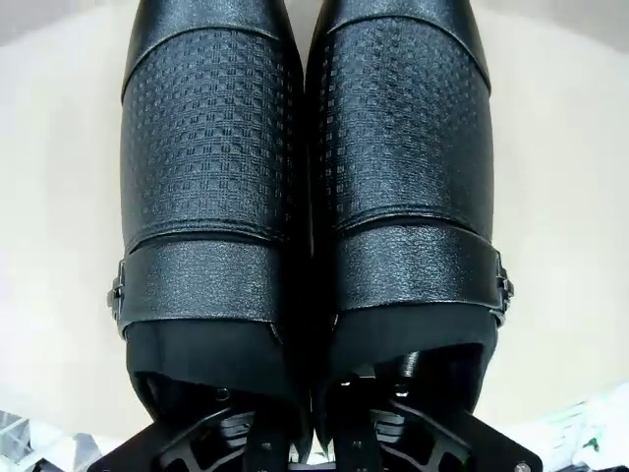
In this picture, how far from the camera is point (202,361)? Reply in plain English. The depth is 8.8 cm.
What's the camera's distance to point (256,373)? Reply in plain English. 9.1 cm from the camera.
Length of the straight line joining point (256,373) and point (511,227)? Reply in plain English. Somewhere around 18.7 cm.
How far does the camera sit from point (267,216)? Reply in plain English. Estimated at 10.5 cm.
